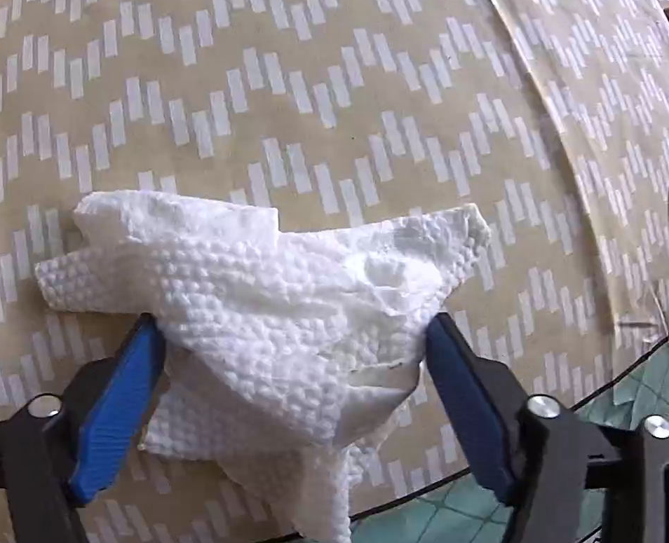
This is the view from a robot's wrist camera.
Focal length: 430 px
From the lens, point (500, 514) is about 14.9 cm away.
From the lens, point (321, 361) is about 10.8 cm away.
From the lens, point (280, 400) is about 10.3 cm away.
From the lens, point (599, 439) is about 7.1 cm away.
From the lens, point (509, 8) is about 15.6 cm away.
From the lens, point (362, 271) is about 12.3 cm away.
